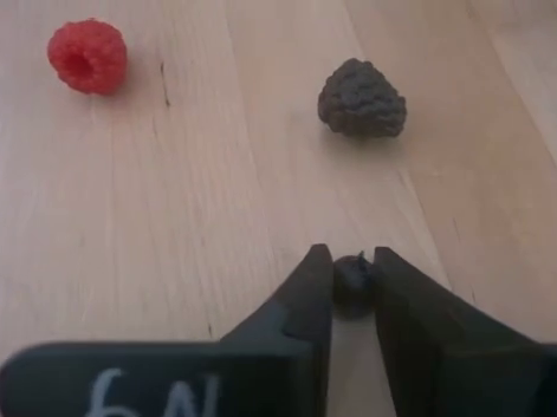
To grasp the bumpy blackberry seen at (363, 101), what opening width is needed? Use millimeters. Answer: 24 millimeters
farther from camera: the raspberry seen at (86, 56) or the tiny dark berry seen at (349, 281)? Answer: The raspberry
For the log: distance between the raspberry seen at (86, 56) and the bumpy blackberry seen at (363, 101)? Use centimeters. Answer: 8.6 centimeters
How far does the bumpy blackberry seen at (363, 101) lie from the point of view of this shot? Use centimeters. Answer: 10.6 centimeters
